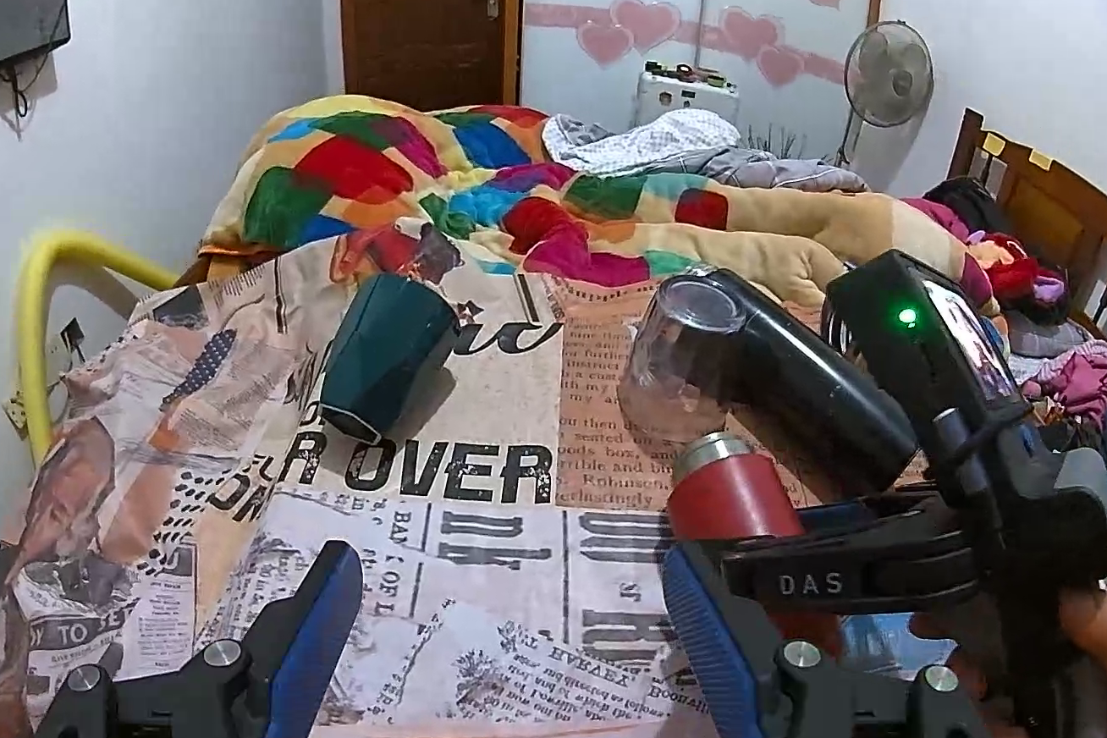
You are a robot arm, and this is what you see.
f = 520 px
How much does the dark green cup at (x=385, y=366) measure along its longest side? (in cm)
9.7 cm

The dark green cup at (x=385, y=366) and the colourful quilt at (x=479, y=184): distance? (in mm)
655 mm

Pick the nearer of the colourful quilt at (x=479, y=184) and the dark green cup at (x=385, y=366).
the dark green cup

